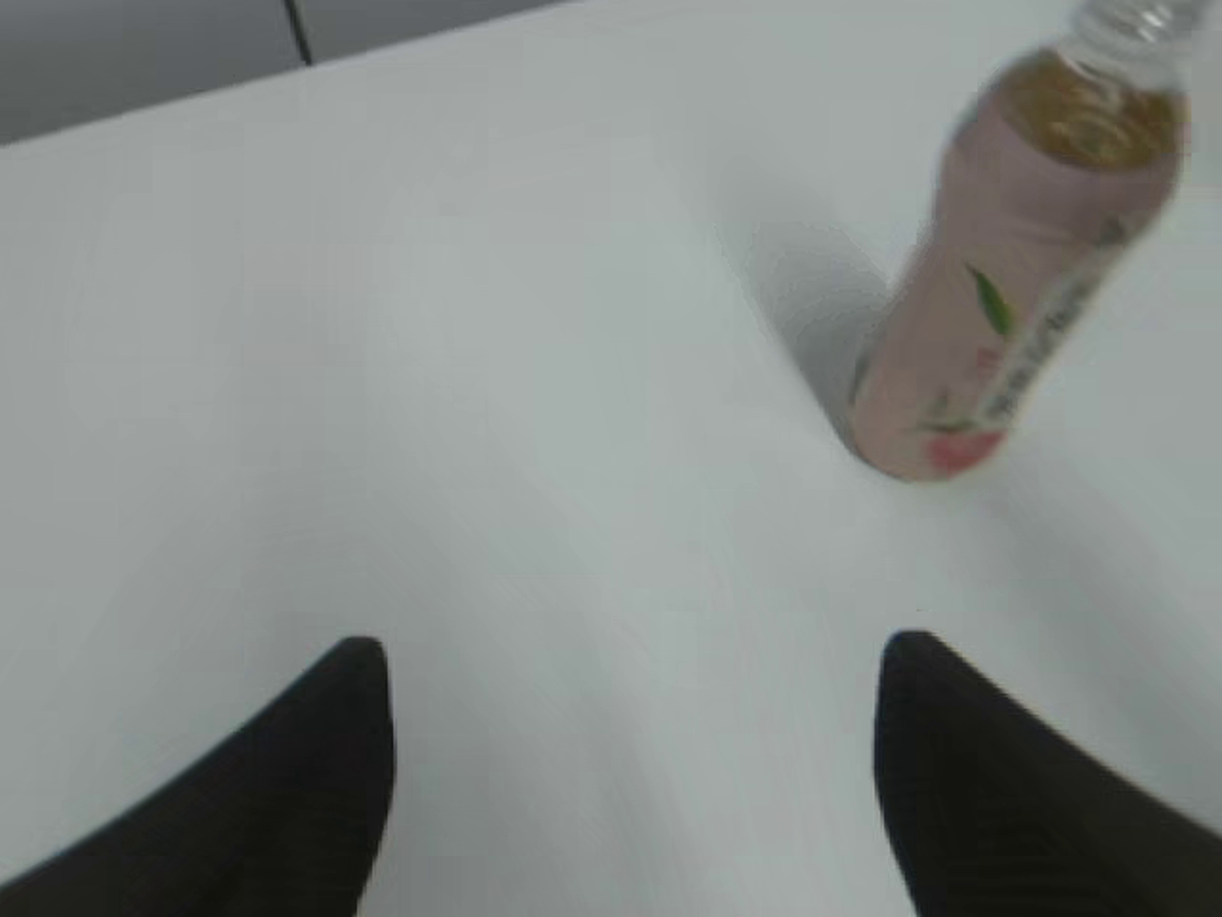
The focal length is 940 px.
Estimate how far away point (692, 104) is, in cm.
51.3
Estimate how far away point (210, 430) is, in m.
0.406
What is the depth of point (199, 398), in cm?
41.5
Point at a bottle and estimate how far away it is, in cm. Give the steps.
Position in the image: (1062, 163)
Edges: (943, 164), (1105, 276)
Apparent span = √((1105 - 943)² + (276 - 164)²) = 197 px
Actual span ≈ 5.7 cm
Distance = focal length · actual span / apparent span = 940 · 5.7 / 197 = 27.2 cm
